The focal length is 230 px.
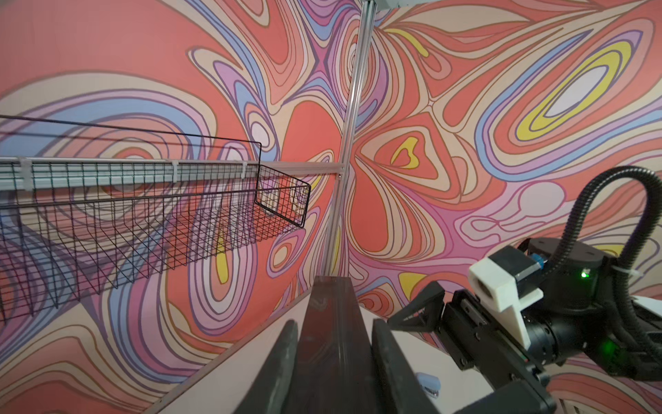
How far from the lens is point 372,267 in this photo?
0.875m

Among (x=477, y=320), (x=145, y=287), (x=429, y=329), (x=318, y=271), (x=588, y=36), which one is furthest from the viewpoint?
(x=318, y=271)

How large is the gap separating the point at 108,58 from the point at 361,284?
2.875 ft

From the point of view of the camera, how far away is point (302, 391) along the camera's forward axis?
6.3 centimetres

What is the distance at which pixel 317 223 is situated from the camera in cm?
86.5

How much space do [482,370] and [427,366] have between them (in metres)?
0.504

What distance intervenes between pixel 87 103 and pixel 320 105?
1.717 ft

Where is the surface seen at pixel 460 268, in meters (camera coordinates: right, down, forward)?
(0.394, 0.187, 0.710)

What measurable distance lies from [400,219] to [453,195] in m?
0.178

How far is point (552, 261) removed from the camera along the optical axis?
0.194 metres

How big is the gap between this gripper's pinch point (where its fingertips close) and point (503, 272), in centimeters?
17.2

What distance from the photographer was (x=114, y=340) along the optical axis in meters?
0.403

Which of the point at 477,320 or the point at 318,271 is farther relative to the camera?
the point at 318,271

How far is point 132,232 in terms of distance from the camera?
39.0cm

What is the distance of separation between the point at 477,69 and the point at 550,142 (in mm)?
252

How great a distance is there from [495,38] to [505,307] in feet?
2.261

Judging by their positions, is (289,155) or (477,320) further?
(289,155)

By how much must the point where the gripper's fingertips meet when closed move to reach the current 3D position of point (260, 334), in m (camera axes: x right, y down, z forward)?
(-0.205, 0.300, 0.567)

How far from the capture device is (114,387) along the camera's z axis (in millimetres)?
417

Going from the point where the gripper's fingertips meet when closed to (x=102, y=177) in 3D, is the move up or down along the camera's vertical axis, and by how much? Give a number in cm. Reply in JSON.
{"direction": "up", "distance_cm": 8.4}

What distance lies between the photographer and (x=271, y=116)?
0.577 metres

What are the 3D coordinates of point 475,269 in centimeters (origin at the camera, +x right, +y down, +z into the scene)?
(12.8, 5.4, 20.5)

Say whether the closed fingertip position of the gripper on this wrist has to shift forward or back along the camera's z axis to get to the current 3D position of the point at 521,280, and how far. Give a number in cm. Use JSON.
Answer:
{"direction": "forward", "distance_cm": 9.0}

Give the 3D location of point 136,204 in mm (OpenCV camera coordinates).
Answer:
(-328, 1, 387)

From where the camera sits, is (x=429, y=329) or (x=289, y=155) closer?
(x=429, y=329)

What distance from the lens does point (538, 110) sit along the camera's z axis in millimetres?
572

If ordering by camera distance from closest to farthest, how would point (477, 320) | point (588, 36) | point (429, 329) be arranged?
point (477, 320) → point (429, 329) → point (588, 36)
